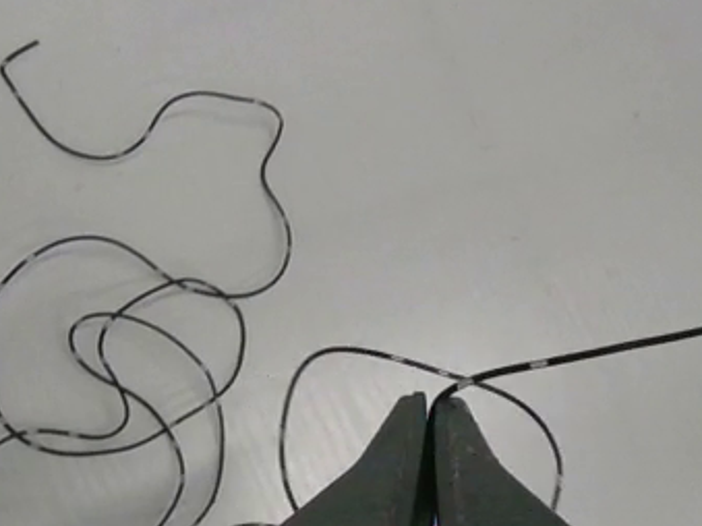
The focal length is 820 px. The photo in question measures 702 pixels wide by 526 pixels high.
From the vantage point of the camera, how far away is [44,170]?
311 mm

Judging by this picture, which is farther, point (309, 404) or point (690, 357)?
point (690, 357)

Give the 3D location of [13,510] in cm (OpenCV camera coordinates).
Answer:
(-11.3, 8.3, 27.4)

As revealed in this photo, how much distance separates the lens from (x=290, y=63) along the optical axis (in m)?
0.350

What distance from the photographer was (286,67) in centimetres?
34.9

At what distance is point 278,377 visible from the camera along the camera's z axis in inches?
12.15

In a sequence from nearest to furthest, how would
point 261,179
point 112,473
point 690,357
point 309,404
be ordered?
point 112,473 → point 309,404 → point 261,179 → point 690,357

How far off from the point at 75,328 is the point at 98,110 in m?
0.087

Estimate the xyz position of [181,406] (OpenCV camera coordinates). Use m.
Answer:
(-0.063, 0.053, 0.297)

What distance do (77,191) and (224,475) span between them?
0.118 meters

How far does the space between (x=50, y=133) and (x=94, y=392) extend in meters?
0.099

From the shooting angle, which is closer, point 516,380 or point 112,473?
point 112,473

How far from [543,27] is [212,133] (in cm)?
17.0

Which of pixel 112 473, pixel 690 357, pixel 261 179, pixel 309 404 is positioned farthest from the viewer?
pixel 690 357

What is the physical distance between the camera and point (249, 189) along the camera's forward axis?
1.078ft

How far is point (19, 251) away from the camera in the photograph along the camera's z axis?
30.0 cm

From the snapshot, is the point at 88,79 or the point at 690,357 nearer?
the point at 88,79

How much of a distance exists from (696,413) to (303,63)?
0.232 meters

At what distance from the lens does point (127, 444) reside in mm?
289

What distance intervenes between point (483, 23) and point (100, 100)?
6.85 inches

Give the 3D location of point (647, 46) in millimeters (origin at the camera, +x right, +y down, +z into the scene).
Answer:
(147, -109, 405)

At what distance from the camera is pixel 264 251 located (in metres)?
0.323

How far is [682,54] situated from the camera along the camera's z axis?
1.345ft
